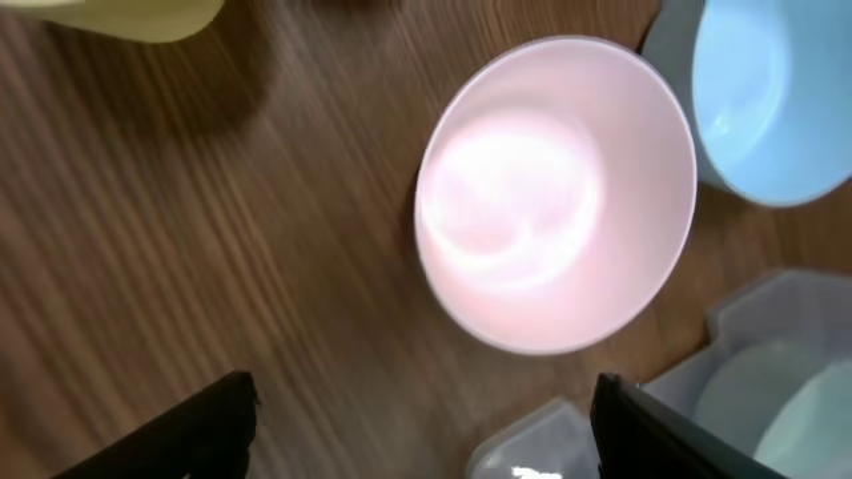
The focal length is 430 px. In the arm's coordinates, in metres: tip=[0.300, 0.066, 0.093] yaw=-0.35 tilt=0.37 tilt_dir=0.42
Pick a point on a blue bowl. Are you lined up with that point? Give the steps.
Blue bowl: at (771, 92)
Going straight down, the gripper lands at: (362, 268)
Error right in the image ≈ 0.223 m
Error up in the image ≈ 0.087 m
Image right, in the arm's axes = (cos(yaw), sin(yaw)) = (cos(-0.35), sin(-0.35)) = (0.939, -0.343)
Image up, in the arm's axes = (-sin(yaw), cos(yaw)) = (0.343, 0.939)
Move = error right * image right + error up * image up = 0.223 * (0.939, -0.343) + 0.087 * (0.343, 0.939) = (0.239, 0.005) m
New position = tip + move = (0.300, 0.066) + (0.239, 0.005) = (0.539, 0.071) m
Length of the move = sqrt(0.239^2 + 0.005^2) = 0.239 m
Lined up (within 0.02 m)? 0.239 >= 0.02, so no
